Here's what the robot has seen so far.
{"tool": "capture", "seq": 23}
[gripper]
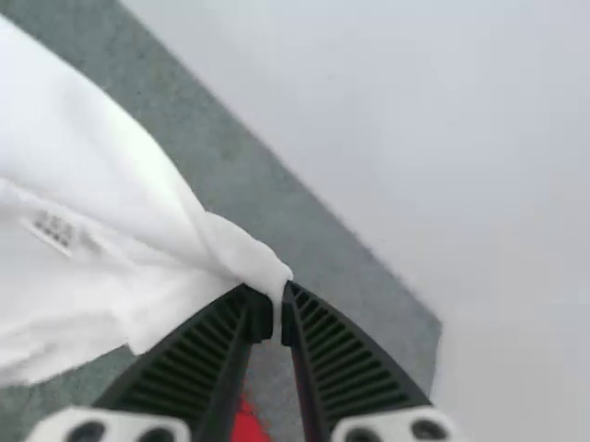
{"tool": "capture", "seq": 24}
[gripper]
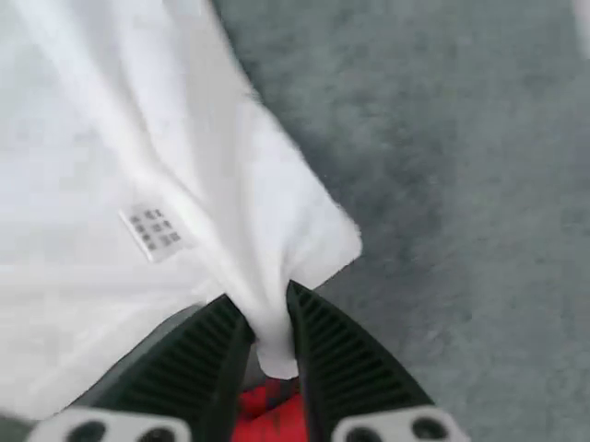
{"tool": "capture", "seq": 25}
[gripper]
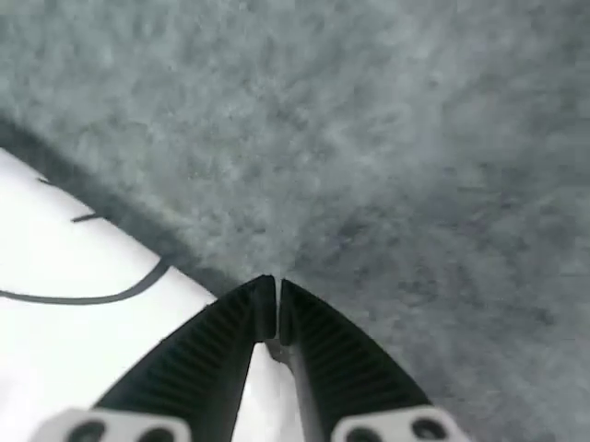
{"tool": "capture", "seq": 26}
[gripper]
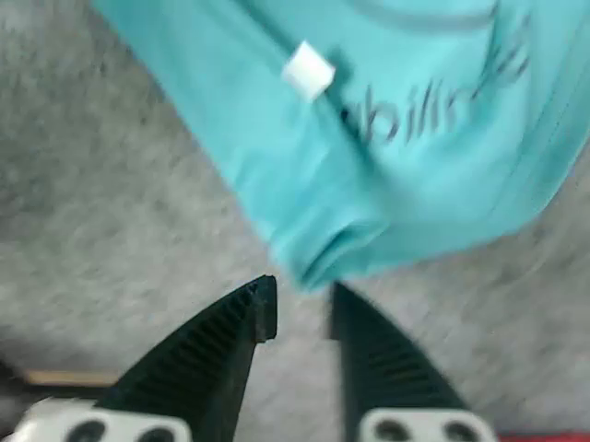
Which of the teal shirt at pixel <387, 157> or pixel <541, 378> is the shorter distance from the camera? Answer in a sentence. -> Of the teal shirt at pixel <387, 157> and pixel <541, 378>, the lower depth value goes to the teal shirt at pixel <387, 157>.
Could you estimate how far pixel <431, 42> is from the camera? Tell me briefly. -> Pixel <431, 42> has a depth from the camera of 14.8 centimeters.
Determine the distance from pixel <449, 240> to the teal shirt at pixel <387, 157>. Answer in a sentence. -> As the crow flies, pixel <449, 240> to the teal shirt at pixel <387, 157> is 4.8 centimeters.
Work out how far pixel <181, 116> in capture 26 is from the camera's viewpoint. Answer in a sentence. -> From where the picture was taken, pixel <181, 116> in capture 26 is about 16.2 centimeters away.
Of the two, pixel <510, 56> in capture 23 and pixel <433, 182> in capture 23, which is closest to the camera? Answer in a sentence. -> Of the two, pixel <510, 56> in capture 23 and pixel <433, 182> in capture 23, the one nearest the camera is pixel <510, 56> in capture 23.
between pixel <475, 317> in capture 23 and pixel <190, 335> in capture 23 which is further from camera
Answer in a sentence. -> Between pixel <475, 317> in capture 23 and pixel <190, 335> in capture 23, the more distant from the lens is pixel <475, 317> in capture 23.
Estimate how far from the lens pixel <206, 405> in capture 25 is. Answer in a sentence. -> The range from the camera to pixel <206, 405> in capture 25 is 8.3 centimeters.
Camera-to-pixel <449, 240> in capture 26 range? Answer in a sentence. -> Along the camera's viewing axis, pixel <449, 240> in capture 26 is 18.0 centimeters out.
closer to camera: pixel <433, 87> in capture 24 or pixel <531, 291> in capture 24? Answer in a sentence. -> Between pixel <433, 87> in capture 24 and pixel <531, 291> in capture 24, the lens is nearest to pixel <433, 87> in capture 24.
